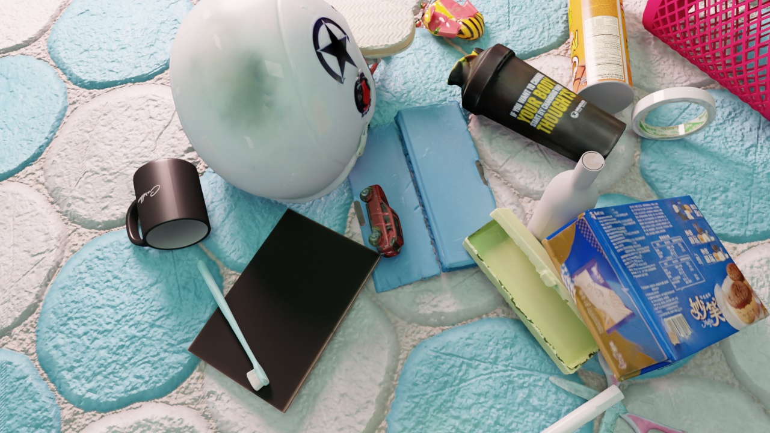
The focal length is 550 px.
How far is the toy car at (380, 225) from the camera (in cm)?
66.0
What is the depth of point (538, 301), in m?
0.574
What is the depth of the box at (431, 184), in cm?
69.7
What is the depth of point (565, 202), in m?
0.569
